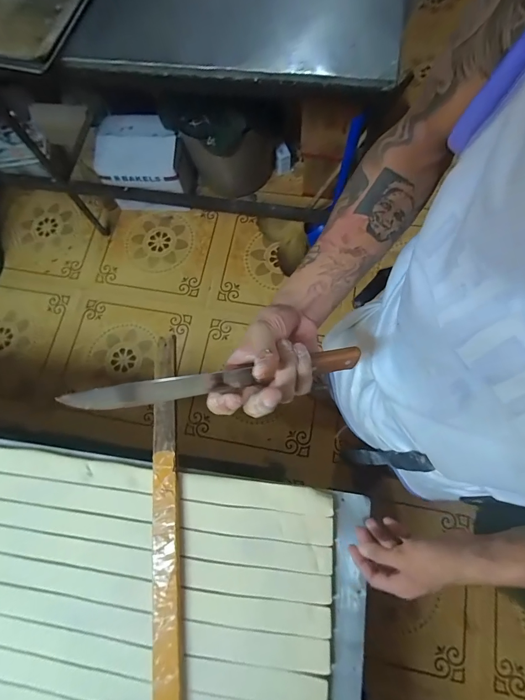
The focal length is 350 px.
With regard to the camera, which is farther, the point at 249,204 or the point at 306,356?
the point at 249,204

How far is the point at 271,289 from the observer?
1.503 meters

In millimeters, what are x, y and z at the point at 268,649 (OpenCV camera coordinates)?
(8, 417, 481)

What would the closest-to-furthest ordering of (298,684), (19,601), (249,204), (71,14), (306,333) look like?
(306,333) → (298,684) → (19,601) → (71,14) → (249,204)

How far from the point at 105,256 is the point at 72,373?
54.3 centimetres

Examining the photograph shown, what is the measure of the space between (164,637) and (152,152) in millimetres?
1516

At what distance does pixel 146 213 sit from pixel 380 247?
147.6 cm

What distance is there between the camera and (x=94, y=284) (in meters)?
1.545

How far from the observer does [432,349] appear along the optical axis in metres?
0.323

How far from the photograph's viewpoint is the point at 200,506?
54.3 cm

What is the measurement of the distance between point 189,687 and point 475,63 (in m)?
0.747

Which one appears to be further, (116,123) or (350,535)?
(116,123)

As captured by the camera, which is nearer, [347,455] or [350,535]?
[350,535]

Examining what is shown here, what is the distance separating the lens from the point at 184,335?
1.459 metres

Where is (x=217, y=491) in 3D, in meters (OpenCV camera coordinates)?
(-0.071, 0.223, 0.548)

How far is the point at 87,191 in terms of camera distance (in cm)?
128.9

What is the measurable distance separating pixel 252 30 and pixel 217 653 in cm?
137.9

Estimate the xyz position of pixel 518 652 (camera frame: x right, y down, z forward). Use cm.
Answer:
(80.0, 94.5, 108.3)

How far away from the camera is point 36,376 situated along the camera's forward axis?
4.693 feet

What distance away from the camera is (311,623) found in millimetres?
489

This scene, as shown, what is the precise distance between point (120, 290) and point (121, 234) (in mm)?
273

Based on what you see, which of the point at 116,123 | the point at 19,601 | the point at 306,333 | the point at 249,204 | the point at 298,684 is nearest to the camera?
the point at 306,333

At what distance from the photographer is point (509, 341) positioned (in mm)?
236
